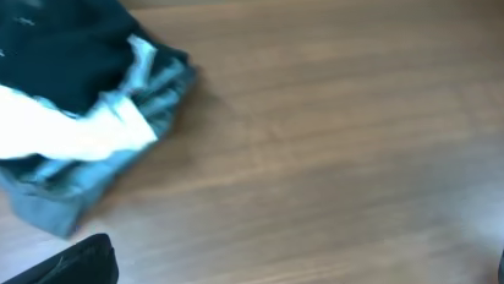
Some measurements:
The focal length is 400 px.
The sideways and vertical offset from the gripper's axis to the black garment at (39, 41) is 27.9 centimeters left and 3.8 centimeters down.
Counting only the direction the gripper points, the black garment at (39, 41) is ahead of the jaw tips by 32.3 centimeters.
